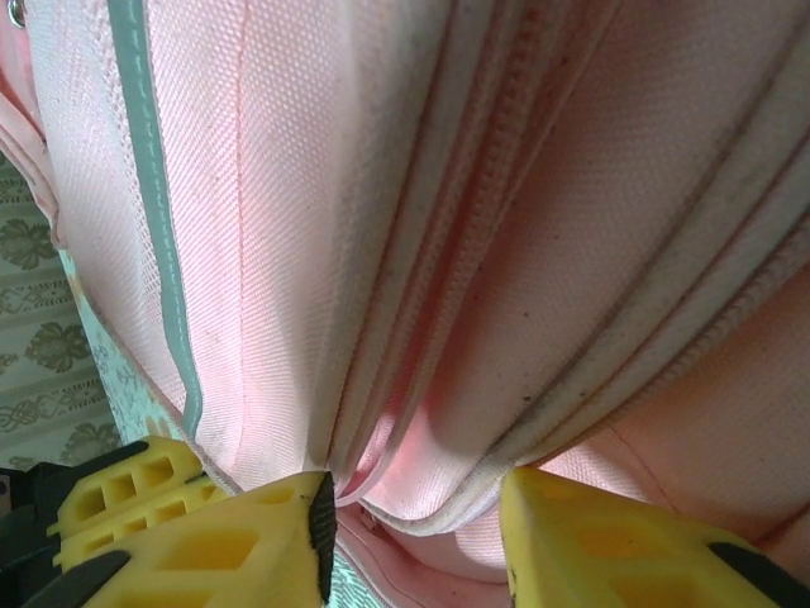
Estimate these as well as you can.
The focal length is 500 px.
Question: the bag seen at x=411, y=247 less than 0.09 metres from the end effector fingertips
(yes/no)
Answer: Yes

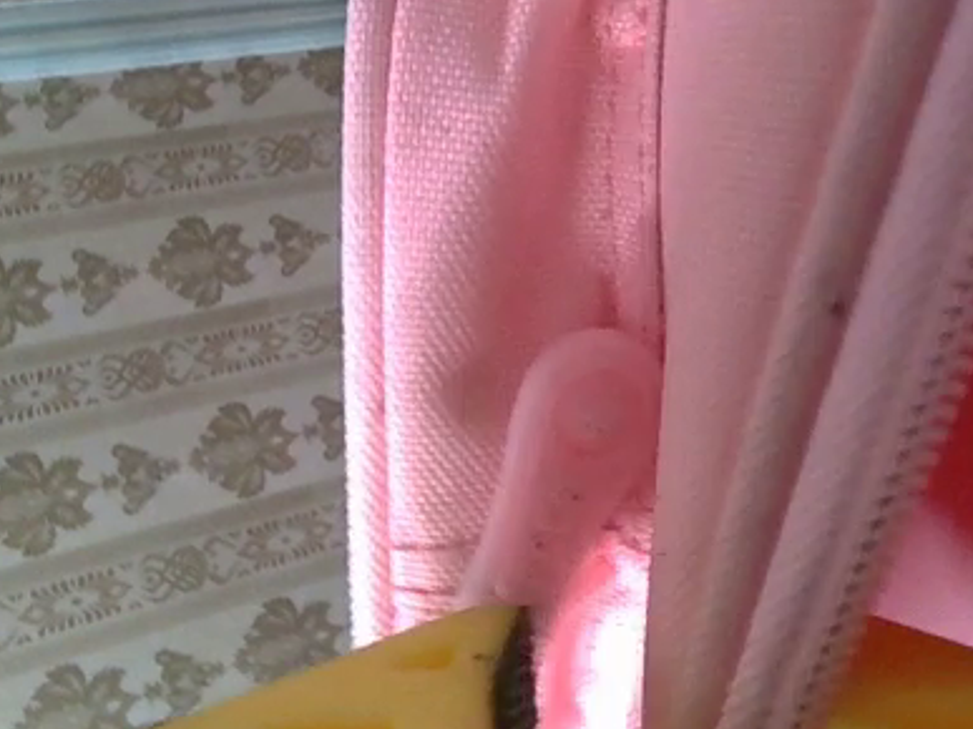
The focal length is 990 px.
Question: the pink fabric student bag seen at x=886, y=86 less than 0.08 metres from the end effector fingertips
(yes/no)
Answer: Yes

